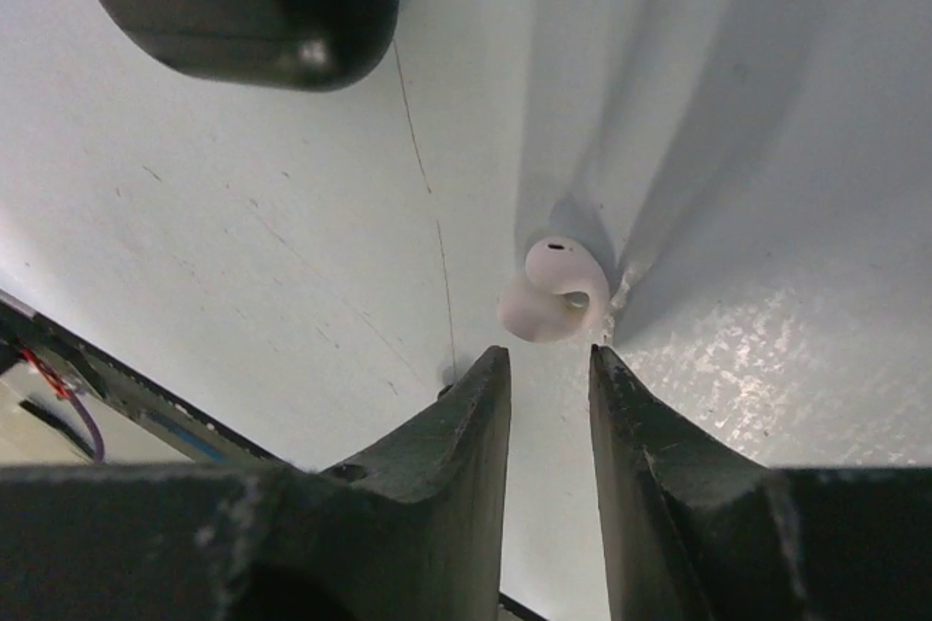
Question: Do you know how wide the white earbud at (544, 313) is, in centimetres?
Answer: 2.2 cm

